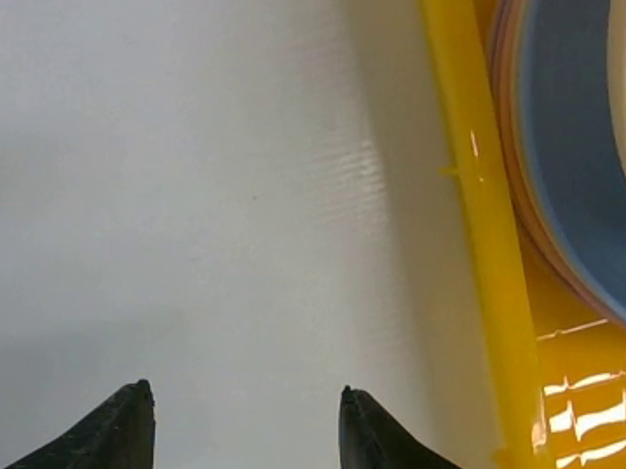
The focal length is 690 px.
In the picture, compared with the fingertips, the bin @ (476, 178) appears higher.
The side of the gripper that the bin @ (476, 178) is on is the right.
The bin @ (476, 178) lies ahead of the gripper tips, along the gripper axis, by 96 millimeters.
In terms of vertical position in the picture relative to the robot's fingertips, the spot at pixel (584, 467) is further down.
